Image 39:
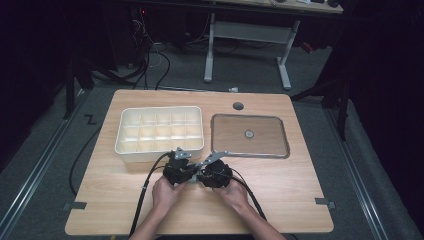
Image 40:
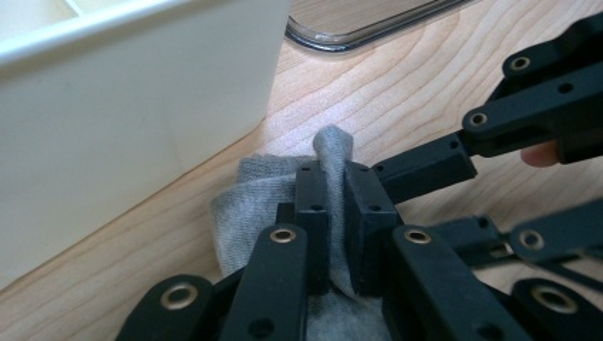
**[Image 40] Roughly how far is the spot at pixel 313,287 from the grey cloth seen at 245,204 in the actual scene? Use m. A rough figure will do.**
0.07

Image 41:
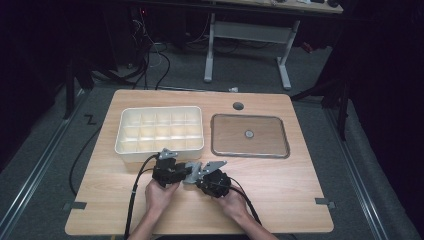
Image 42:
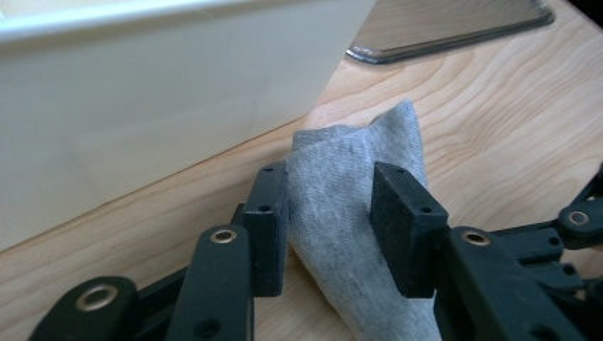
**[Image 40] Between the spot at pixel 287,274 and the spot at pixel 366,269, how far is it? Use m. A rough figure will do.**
0.03

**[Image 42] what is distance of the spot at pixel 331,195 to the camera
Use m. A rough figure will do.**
0.15

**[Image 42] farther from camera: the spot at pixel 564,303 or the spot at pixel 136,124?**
spot at pixel 136,124

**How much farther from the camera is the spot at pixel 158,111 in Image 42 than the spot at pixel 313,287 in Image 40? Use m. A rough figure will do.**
0.04

